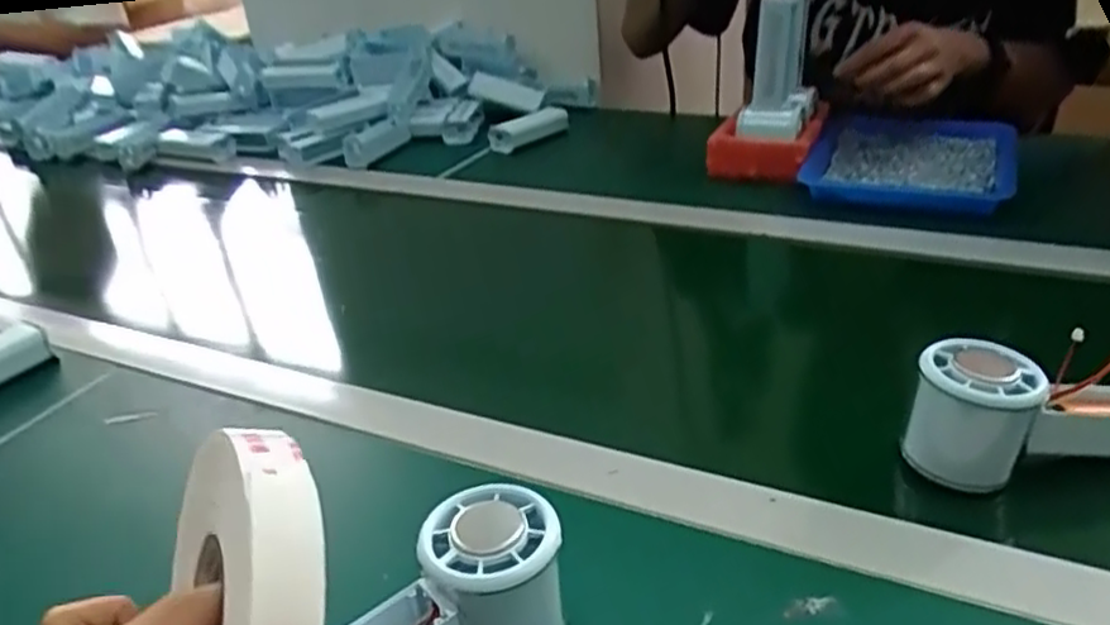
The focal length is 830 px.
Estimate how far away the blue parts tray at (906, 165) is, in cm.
79.6
